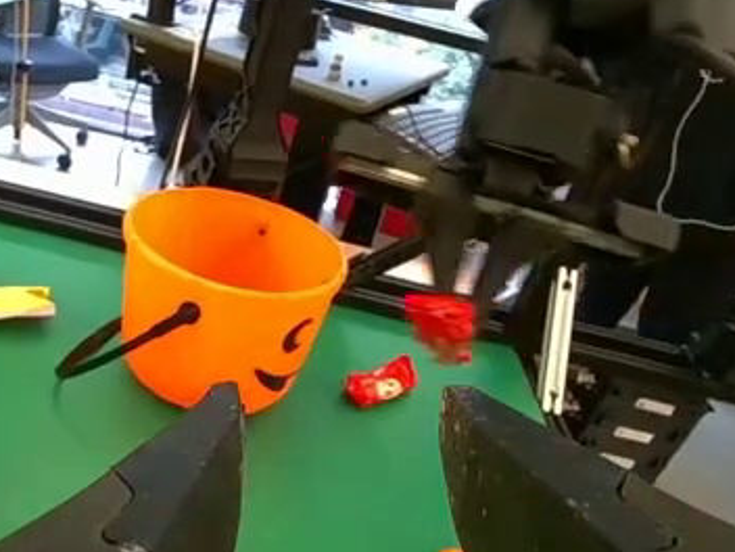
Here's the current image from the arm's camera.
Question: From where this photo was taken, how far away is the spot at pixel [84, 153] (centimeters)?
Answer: 299.7 cm

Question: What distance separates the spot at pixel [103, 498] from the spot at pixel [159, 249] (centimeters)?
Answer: 51.7 cm

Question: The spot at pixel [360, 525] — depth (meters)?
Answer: 0.480 m

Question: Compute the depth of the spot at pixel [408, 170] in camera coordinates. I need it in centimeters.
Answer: 38.5 cm

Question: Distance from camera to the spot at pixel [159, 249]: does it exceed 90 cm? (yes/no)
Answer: no

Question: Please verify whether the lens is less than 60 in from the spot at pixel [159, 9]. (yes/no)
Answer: yes

